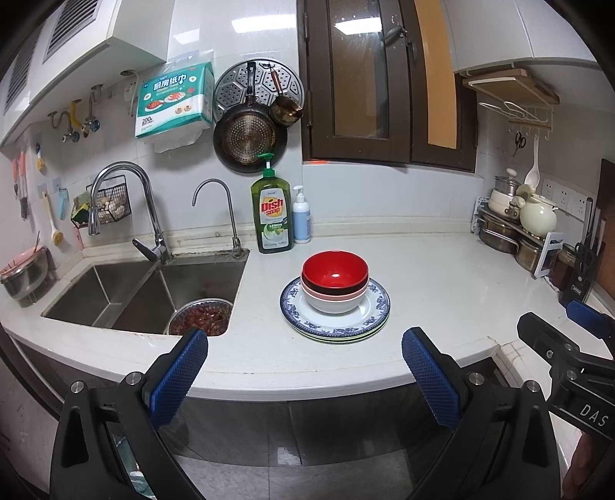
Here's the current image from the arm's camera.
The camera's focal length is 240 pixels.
1. Depth to the steel sink at 146,285, please. I need it in centimetres. Tell me briefly.
Depth: 61.1 centimetres.
2. depth from camera for the white counter at 441,277
I need it in centimetres. Answer in a sentence.
I'd say 54.9 centimetres.
3. which is deeper the pump bottle at 300,215 or the spot at pixel 458,313
Answer in a sentence.
It would be the pump bottle at 300,215.
4. From the camera, how far is the spot at pixel 225,82 in centimetres? Answer in a sentence.
It's about 54.1 centimetres away.
5. Judging by depth only, is the spot at pixel 305,225 nearer to the viewer than the spot at pixel 271,408? Return a boolean.
false
6. Give an estimate of the distance between the pump bottle at 300,215 and the steel sink at 146,285. I need it in centimetres. Tell me briefly.
~53.2 centimetres
7. Camera-to-spot at pixel 181,137 range in centimetres? Answer in a sentence.
I'd say 55.2 centimetres.
